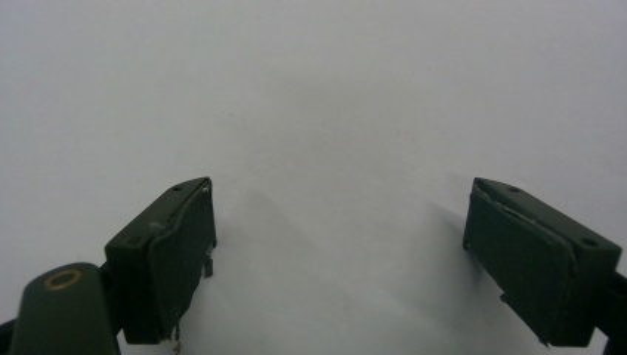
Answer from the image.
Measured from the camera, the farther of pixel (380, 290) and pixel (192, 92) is pixel (192, 92).
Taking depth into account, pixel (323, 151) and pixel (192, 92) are 6.3 cm apart.
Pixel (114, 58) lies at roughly 14.6 cm from the camera.
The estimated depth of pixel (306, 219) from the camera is 11.3 cm.
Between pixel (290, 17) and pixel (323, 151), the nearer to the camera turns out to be pixel (323, 151).
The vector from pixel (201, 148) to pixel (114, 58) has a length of 6.8 cm.
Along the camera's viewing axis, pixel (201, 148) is 12.5 cm out.
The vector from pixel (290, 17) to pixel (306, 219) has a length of 10.9 cm.
